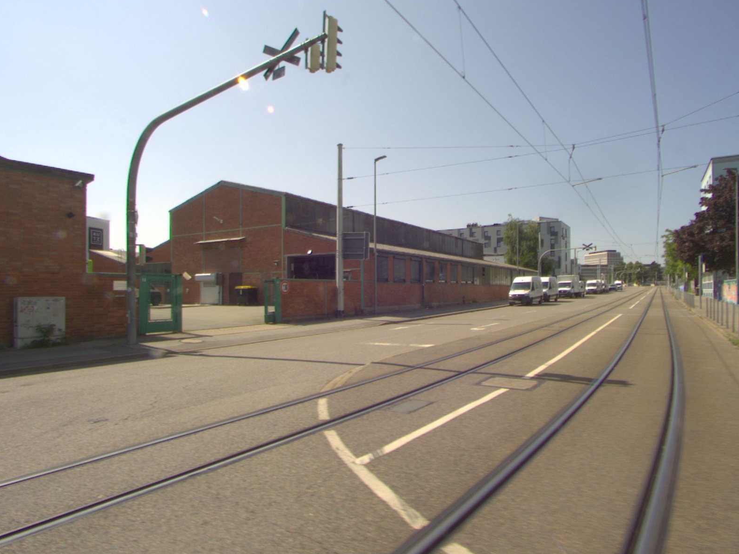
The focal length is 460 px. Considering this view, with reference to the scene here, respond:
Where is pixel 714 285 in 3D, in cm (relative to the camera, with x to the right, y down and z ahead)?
(3595, 89, 4632)

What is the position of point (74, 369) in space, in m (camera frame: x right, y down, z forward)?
(-6.66, 2.00, 10.62)

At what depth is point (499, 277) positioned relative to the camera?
166 feet

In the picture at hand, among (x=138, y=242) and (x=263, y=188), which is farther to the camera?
(x=263, y=188)

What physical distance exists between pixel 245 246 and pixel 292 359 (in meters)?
23.6

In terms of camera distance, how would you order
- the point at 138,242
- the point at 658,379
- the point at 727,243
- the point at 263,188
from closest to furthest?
the point at 658,379
the point at 138,242
the point at 263,188
the point at 727,243

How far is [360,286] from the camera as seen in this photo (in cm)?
2748

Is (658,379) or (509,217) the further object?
(509,217)

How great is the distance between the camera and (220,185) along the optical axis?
34.8 metres

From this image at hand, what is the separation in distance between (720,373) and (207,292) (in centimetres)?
3275

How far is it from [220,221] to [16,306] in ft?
71.5

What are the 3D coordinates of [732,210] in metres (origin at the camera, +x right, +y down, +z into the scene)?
(31.55, -5.54, 38.76)

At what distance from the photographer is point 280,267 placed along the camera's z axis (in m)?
31.3

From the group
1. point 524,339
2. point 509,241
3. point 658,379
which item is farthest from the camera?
point 509,241

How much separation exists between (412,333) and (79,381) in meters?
11.6

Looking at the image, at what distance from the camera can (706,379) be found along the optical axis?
729 cm

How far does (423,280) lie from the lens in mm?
34290

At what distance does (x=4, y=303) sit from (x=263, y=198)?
20337 mm

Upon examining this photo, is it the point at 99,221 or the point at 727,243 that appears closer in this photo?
the point at 727,243

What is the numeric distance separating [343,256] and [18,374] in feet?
54.6

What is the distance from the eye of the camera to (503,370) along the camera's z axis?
330 inches

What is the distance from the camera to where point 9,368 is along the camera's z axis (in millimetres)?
10276

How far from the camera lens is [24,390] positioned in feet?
26.2
